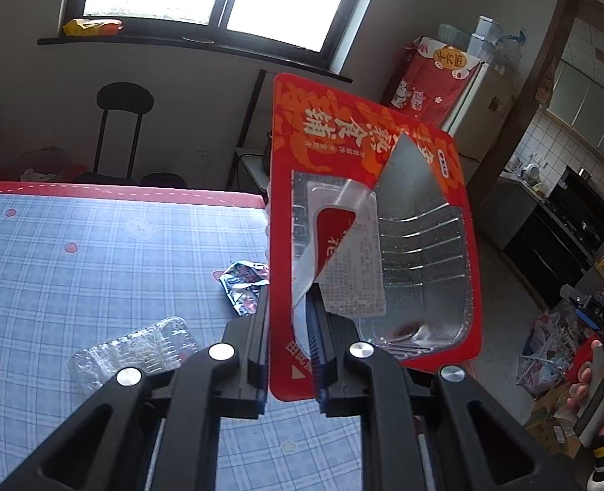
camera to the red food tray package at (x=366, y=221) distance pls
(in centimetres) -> About 13.1 cm from the camera.
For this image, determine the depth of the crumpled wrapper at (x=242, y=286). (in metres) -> Roughly 0.459 m from the viewpoint.
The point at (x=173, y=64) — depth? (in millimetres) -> Somewhere near 1011 mm.
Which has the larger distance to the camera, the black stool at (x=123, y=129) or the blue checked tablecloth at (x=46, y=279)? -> The black stool is the farther one.
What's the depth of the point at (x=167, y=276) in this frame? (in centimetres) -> It's about 44.1 cm away.
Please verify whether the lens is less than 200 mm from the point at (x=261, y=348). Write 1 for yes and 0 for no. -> 1
